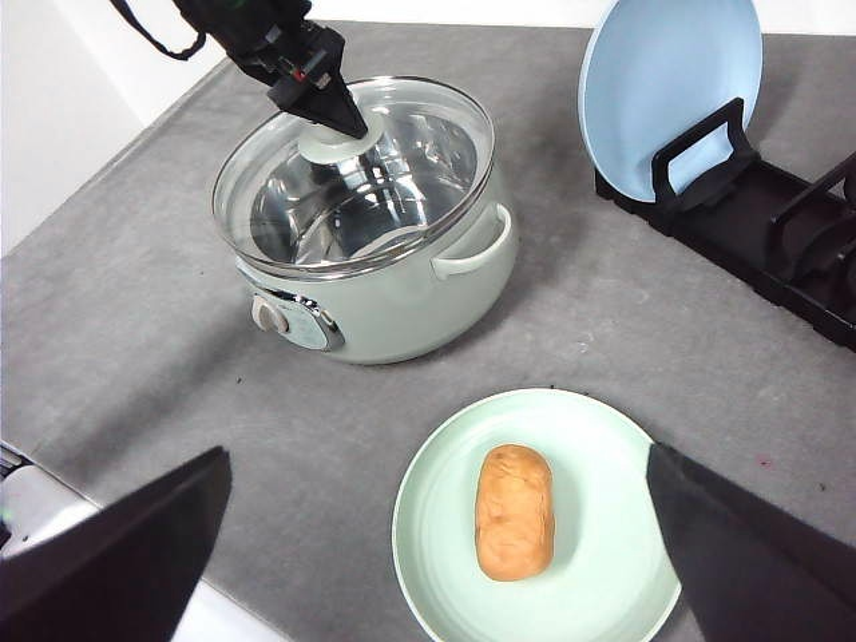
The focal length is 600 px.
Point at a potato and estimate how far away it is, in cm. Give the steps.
Location: (515, 508)
Opposite edges: (514, 444), (514, 581)
Apparent span = 581 - 444 = 137 px
Physical span ≈ 8.8 cm
Distance = focal length · physical span / apparent span = 600 · 8.8 / 137 = 38.5 cm
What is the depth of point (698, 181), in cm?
56.3
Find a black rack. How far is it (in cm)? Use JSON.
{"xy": [749, 216], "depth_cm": 54.2}
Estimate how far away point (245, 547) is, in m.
0.478
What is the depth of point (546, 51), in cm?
79.9
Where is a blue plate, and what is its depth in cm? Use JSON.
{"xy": [669, 80], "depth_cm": 54.6}
